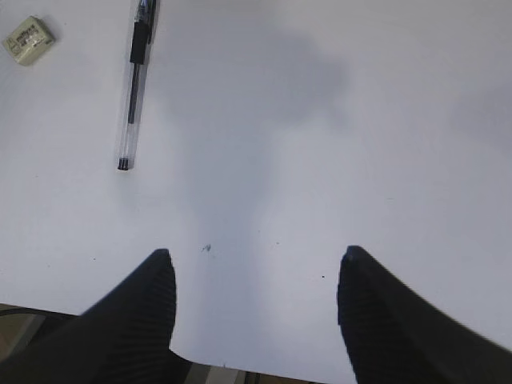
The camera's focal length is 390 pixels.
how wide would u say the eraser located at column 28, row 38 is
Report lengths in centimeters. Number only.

3.4

